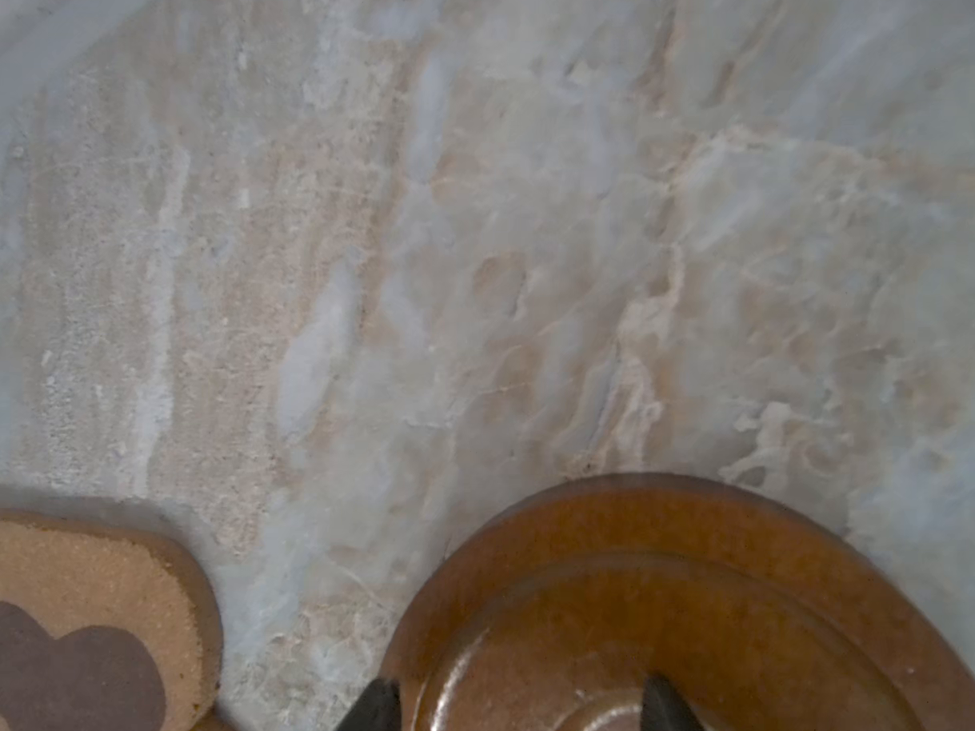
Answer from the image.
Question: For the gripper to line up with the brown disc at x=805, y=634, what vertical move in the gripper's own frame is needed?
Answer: 20 millimeters up

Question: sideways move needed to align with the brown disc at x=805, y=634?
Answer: 47 millimeters right

